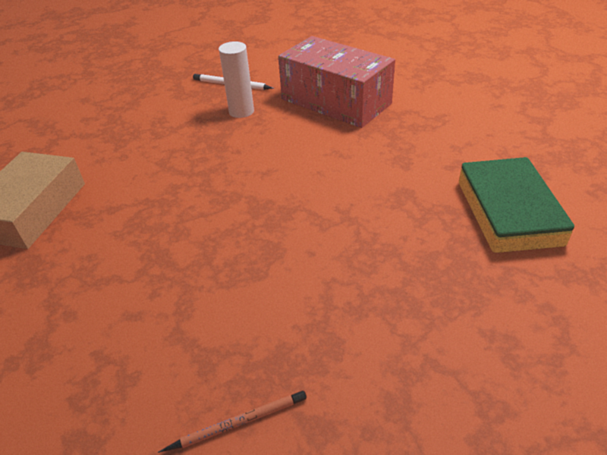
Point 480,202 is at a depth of 501 millimeters.
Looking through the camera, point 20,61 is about 840 millimeters away.
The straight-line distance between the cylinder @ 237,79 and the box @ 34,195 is 269 millimeters.
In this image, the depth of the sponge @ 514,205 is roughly 492 millimeters.
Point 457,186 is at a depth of 558 millimeters.
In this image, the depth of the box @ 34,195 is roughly 520 millimeters.
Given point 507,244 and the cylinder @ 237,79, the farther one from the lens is the cylinder @ 237,79.
